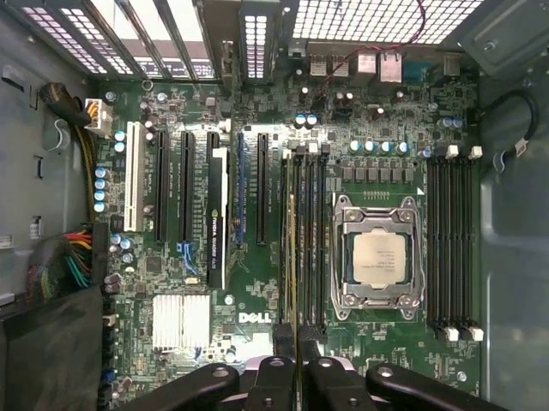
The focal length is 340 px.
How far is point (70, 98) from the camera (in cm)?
23.3
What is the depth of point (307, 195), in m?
0.280
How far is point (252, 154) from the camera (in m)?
0.281
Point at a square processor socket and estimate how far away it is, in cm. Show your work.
Position in the image: (378, 250)
Edge pixels: (379, 229), (379, 288)
Size in pixels = 288 − 229 = 59 px
Physical size ≈ 4.8 cm
Distance from the camera = focal length × physical size / size in pixels = 340 × 4.8 / 59 = 27.7 cm
